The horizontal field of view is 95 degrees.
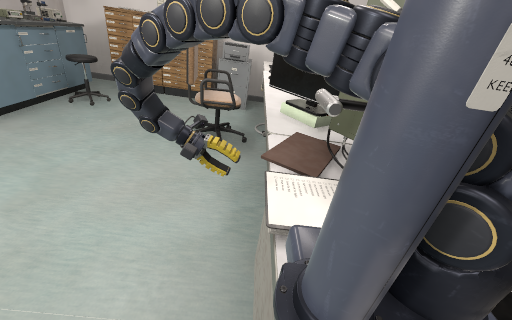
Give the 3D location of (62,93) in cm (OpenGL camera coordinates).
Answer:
(-262.4, 90.2, -319.1)

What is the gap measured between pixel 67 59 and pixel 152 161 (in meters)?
1.952

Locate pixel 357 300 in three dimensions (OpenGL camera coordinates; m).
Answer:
(0.062, -0.086, -0.144)

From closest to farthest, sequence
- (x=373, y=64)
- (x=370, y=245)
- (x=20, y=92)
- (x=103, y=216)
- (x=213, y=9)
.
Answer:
(x=370, y=245), (x=373, y=64), (x=213, y=9), (x=103, y=216), (x=20, y=92)

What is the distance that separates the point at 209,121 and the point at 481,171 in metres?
3.113

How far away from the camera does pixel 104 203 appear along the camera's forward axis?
61.08 inches

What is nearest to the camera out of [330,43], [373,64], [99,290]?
[373,64]

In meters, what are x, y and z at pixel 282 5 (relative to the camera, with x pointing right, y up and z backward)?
(0.025, 0.147, -0.224)

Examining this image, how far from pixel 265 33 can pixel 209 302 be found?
118.5cm

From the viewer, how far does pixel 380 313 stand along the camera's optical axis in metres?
0.188

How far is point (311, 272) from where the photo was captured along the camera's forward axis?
0.167 metres

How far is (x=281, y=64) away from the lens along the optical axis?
4.242ft

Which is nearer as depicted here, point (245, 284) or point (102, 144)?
point (245, 284)

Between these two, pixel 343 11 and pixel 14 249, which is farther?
pixel 14 249

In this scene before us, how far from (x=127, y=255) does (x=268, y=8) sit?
1.393 meters

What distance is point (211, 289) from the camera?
1148 millimetres

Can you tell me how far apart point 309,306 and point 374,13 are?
0.751 feet

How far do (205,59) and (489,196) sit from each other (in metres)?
3.889

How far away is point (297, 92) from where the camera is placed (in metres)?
1.253

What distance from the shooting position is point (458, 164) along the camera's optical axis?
0.321 feet

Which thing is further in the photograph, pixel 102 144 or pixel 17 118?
pixel 17 118

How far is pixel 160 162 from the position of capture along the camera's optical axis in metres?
2.081

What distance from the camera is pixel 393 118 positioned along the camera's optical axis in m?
0.101
